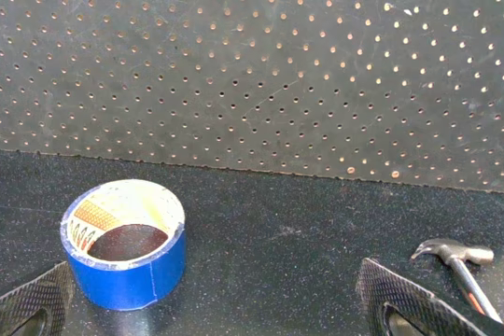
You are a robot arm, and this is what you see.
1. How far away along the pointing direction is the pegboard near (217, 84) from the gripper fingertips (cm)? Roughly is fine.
25 cm.
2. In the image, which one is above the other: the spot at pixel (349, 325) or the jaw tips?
The jaw tips.
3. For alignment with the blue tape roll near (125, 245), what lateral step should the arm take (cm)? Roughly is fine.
Left: 9 cm.
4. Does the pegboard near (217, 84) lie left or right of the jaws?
Left.
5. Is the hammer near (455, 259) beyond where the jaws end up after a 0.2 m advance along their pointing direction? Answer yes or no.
No.
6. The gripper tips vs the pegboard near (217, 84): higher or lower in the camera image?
Lower.
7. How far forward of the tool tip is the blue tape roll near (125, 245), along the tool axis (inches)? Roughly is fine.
5 in.
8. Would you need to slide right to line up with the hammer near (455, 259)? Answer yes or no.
Yes.
